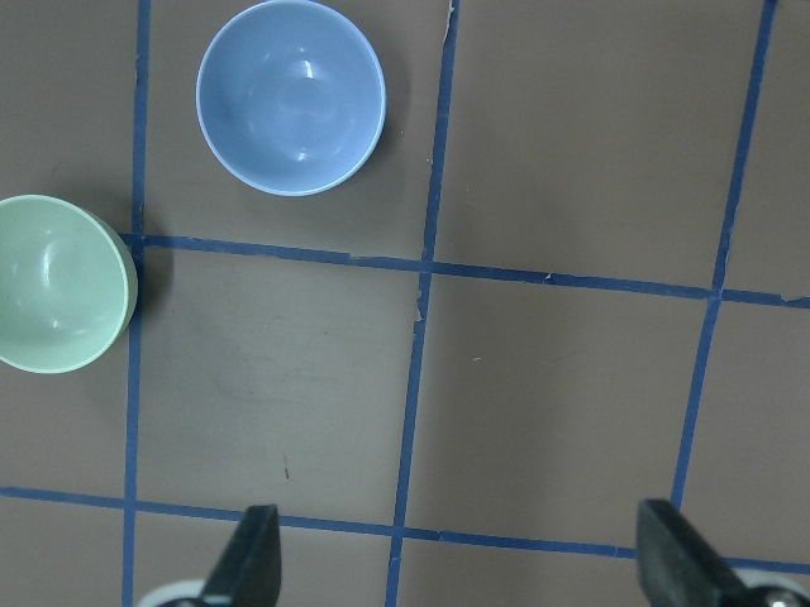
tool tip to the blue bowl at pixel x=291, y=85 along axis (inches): 12.5
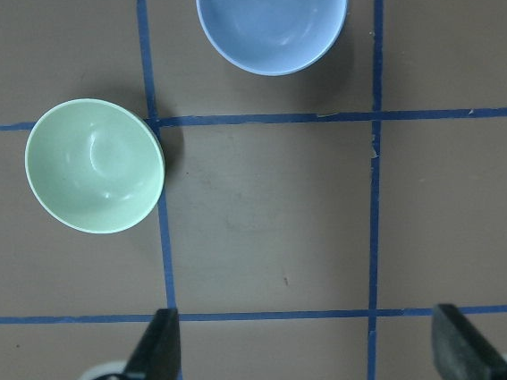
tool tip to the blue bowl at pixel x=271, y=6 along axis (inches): 10.8
